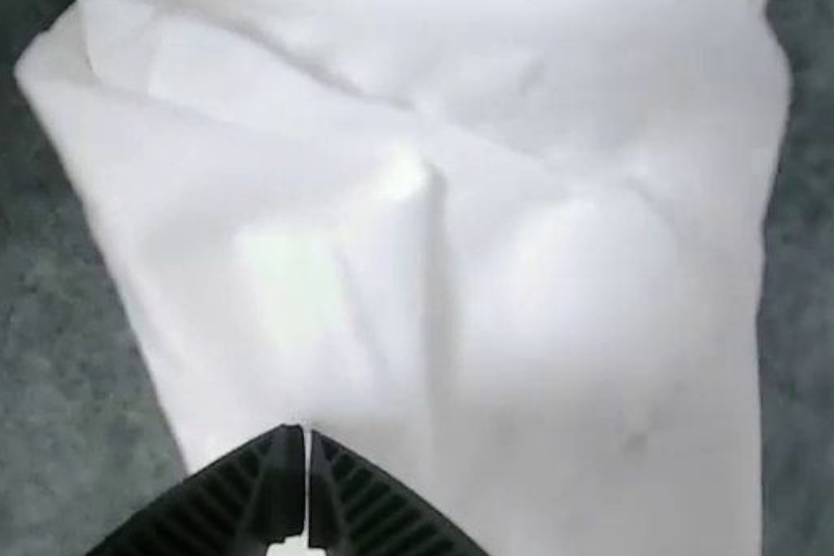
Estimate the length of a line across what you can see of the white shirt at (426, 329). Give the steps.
Actual span ≈ 12.5 cm
Opposite edges: (134, 329), (755, 329)
Apparent span = 755 - 134 = 621 px
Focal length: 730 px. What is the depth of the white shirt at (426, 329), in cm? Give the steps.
Distance = focal length × actual span / apparent span = 730 × 12.5 / 621 = 14.7 cm
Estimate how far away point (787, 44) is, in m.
0.127
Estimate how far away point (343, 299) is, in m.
0.137
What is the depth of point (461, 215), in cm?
13.2
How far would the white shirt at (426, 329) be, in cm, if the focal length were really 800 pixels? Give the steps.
Distance = focal length × actual span / apparent span = 800 × 12.5 / 621 = 16.1 cm
